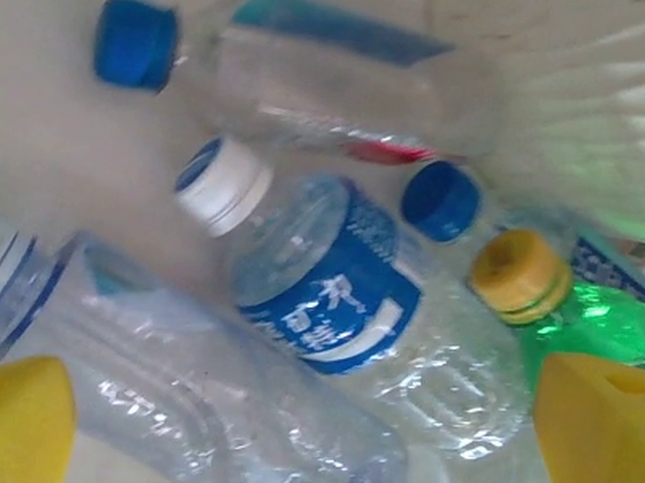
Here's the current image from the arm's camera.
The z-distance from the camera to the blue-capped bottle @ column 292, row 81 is 22 cm.
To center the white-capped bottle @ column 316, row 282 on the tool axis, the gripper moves 1 cm right and 6 cm down.
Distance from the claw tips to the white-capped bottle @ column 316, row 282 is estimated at 11 cm.
